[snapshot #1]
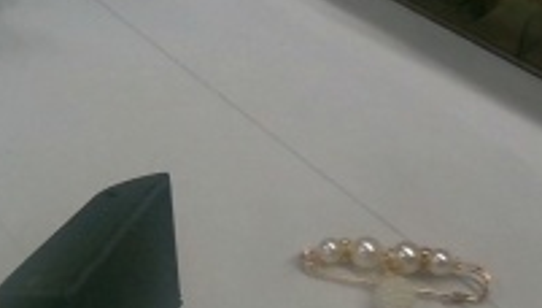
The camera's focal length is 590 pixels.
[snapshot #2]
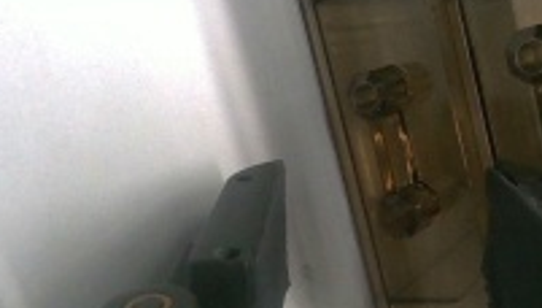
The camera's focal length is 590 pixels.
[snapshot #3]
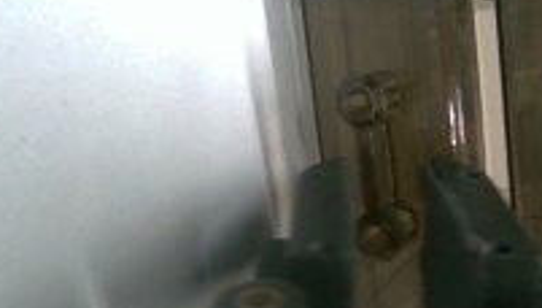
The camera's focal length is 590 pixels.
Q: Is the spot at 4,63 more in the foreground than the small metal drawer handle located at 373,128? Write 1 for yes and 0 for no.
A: 1
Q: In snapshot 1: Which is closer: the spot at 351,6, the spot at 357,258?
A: spot at 357,258
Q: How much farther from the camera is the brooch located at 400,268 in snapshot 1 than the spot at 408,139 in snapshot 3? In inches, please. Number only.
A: 2.9
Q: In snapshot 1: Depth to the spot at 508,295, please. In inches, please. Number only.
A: 6.5
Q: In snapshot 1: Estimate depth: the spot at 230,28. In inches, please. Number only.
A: 10.7
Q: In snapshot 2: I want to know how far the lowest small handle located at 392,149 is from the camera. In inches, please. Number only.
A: 4.8
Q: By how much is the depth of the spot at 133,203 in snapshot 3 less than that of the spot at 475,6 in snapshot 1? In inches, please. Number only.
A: 6.0
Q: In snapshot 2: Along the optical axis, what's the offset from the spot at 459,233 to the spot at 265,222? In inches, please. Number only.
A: -1.5
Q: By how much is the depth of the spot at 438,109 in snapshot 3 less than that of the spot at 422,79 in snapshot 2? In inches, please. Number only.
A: 0.8
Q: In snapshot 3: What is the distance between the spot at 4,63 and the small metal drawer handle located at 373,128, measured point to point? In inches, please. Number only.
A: 2.1
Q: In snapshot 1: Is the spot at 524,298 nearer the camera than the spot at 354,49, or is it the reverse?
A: spot at 524,298
